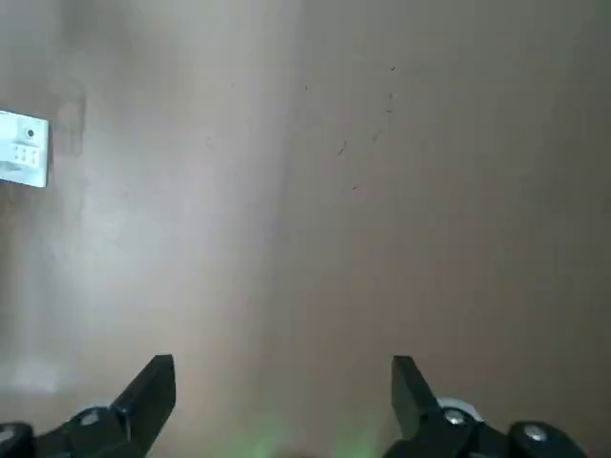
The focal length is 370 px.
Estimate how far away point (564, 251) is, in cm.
56.7
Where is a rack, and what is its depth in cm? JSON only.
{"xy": [24, 162], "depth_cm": 53.8}
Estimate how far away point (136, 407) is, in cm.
10.8
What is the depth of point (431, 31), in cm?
49.6
